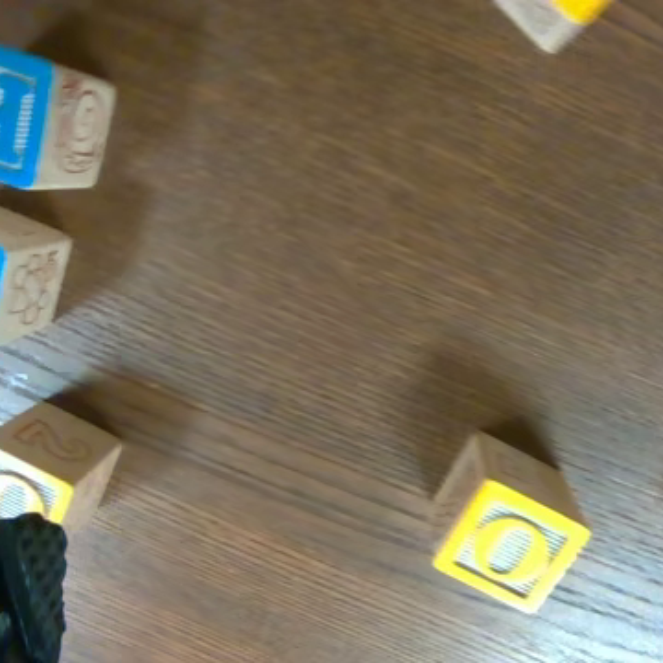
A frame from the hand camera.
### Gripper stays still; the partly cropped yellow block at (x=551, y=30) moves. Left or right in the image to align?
left

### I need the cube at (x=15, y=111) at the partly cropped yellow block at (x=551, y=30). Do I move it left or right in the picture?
right

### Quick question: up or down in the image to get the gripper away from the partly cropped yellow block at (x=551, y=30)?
down

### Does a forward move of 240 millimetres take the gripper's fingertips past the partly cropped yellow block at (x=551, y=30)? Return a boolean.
true

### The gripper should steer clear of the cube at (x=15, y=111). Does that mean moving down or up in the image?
down

